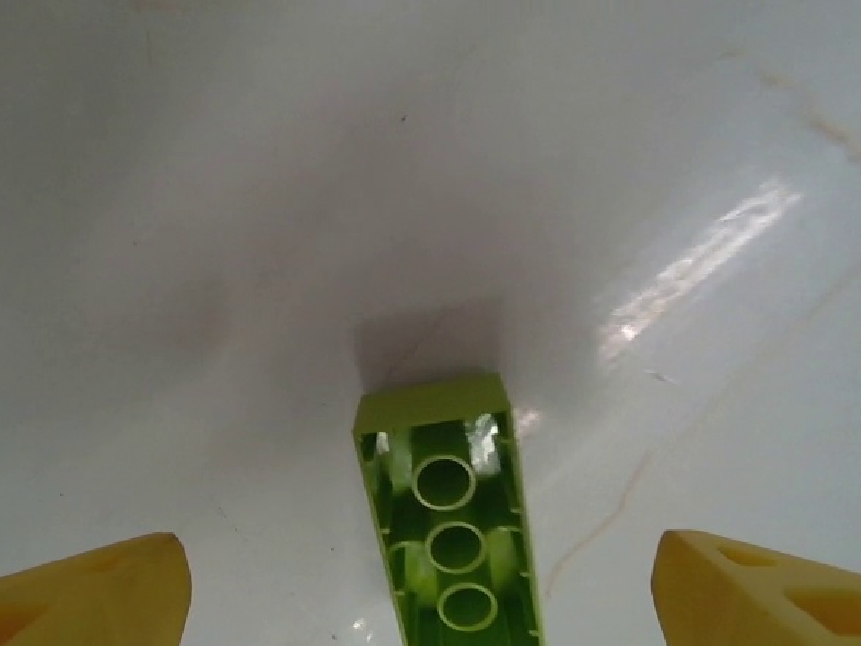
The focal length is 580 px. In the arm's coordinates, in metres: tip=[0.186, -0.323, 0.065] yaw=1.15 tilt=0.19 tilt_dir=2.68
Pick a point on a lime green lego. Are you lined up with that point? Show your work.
Lime green lego: pixel (436, 444)
Going straight down, the gripper lands at: (417, 484)
Error right in the image ~ 0.004 m
Error up in the image ~ 0.008 m
Image right, in the arm's axes = (cos(yaw), sin(yaw)) = (cos(1.15), sin(1.15)) = (0.408, 0.913)
Image up, in the arm's axes = (-sin(yaw), cos(yaw)) = (-0.913, 0.408)
Move = error right * image right + error up * image up = 0.004 * (0.408, 0.913) + 0.008 * (-0.913, 0.408) = (-0.006, 0.007) m
New position = tip + move = (0.186, -0.323) + (-0.006, 0.007) = (0.180, -0.316) m
Distance to move = sqrt((-0.006)**2 + 0.007**2) = 0.009 m
Lined up (within 0.02 m)? 0.009 < 0.02, so yes
